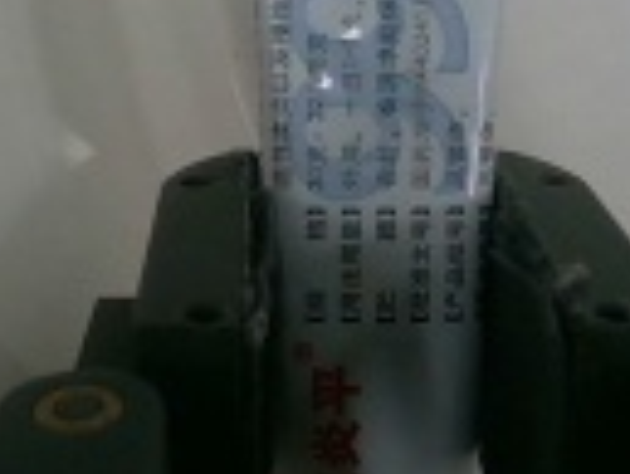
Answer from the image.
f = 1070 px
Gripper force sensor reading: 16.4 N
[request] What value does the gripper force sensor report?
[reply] 16.4 N
[request] Compute the depth of the spot at 36,163 in camera coordinates.
[reply] 173 millimeters
[request] For this photo, is the spot at 564,300 or the spot at 207,134 closer to the camera?
[reply] the spot at 564,300
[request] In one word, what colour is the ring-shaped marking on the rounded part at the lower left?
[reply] Yellow
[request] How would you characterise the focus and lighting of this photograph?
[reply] The image is blurry and rather dimly lit.
[request] Where along the depth axis is the soft ointment tube located at 378,90, counting from the camera?
[reply] 79 millimeters
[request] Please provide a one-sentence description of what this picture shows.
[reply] A pale packaged item with printed Chinese text is positioned between the two dark jaws of a gripper against a light background.
[request] Would you say the spot at 559,61 sits under 220 millimeters away from the camera? Write 1 for yes and 0 for no.
[reply] 1
